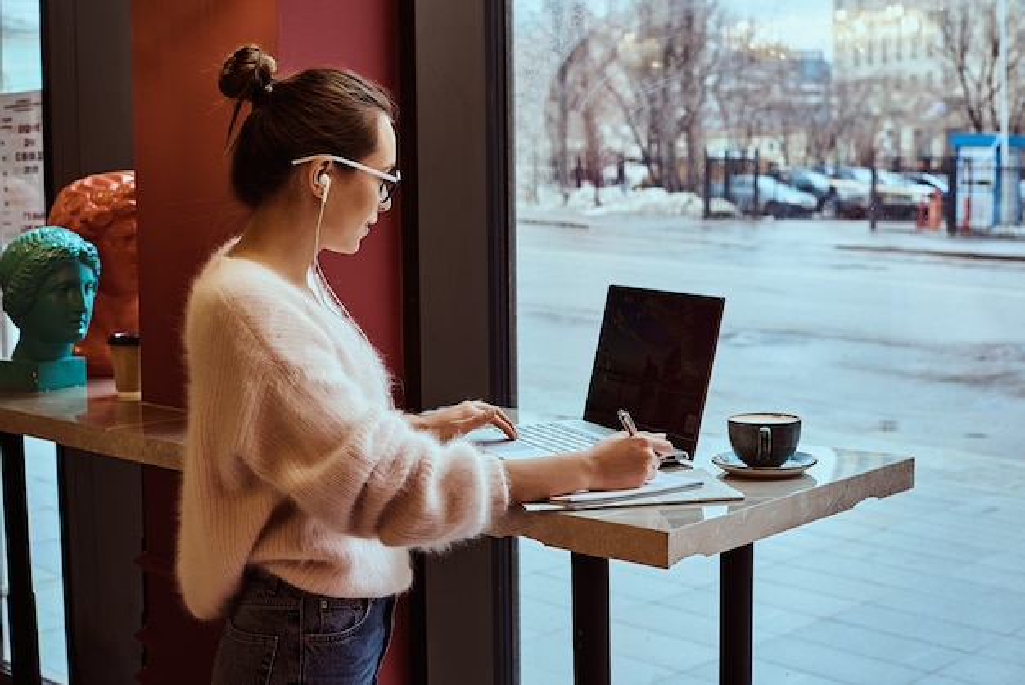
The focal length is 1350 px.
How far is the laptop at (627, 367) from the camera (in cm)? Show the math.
Endpoints: (469, 436), (699, 436)
Physical span: about 34.1 cm
Apparent span = 699 - 469 = 230 px
Depth = focal length * physical span / apparent span = 1350 * 34.1 / 230 = 200.2 cm
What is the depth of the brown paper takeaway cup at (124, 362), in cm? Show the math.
Endpoints: (123, 332), (126, 400)
Physical span: about 14.7 cm
Apparent span = sqrt((126 - 123)^2 + (400 - 332)^2) = 68 px
Depth = focal length * physical span / apparent span = 1350 * 14.7 / 68 = 291.8 cm
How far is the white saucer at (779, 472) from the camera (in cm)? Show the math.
Endpoints: (711, 461), (817, 461)
Physical span: about 14.7 cm
Apparent span = 817 - 711 = 106 px
Depth = focal length * physical span / apparent span = 1350 * 14.7 / 106 = 187.2 cm
